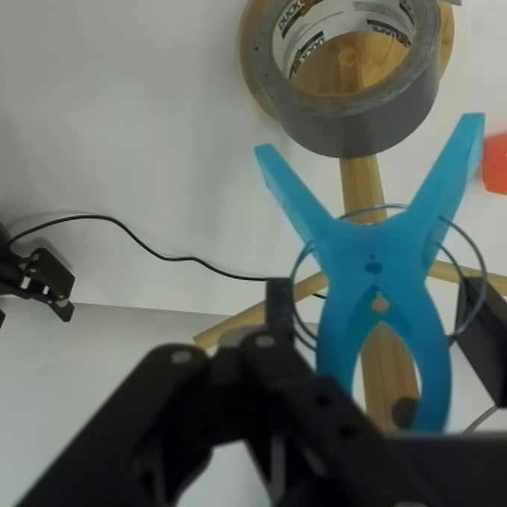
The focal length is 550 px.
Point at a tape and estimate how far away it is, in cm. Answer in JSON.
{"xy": [330, 4], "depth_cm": 32.8}
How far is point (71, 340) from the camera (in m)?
0.690
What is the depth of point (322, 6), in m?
0.328
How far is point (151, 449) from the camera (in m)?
0.093
